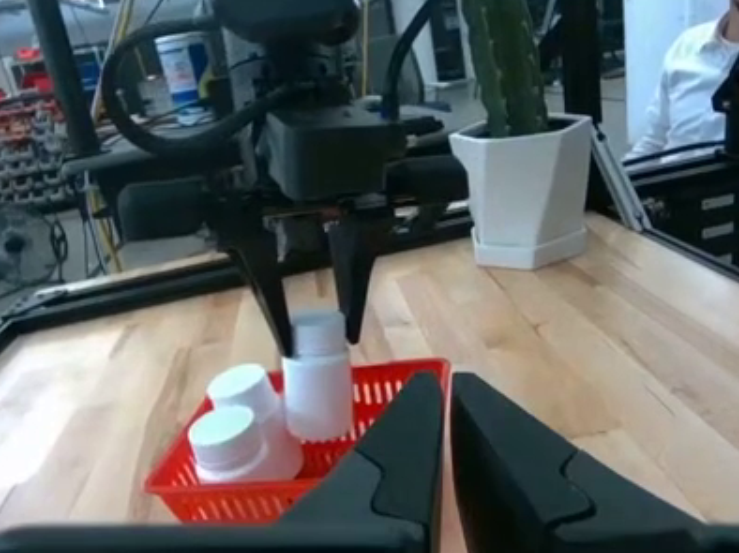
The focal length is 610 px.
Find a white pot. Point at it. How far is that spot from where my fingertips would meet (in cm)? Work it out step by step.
Where the fingertips would meet: at (446, 399), depth ~ 11.0 cm
White pot: at (527, 171), depth ~ 58.2 cm
Ahead = object depth - fingertip depth = 58.2 - 11.0 = 47.2 cm
Right of the fingertips ~ 12.2 cm
Down from the fingertips ~ -13.5 cm
Straight-line distance = sqrt(ahead**2 + right**2 + down**2) = sqrt(47.2**2 + 12.2**2 + (-13.5)**2) = 50.6 cm
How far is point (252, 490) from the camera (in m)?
0.298
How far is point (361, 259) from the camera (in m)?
0.325
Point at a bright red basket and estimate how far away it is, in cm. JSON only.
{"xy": [203, 503], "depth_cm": 30.3}
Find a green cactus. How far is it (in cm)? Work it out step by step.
Pixel: (503, 44)
Edge pixels: (472, 49), (532, 36)
Size in pixels = sqrt((532 - 472)**2 + (49 - 36)**2) = 61 px
True size ~ 5.9 cm
Depth = focal length * true size / size in pixels = 610 * 5.9 / 61 = 59.0 cm
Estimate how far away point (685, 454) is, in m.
0.343
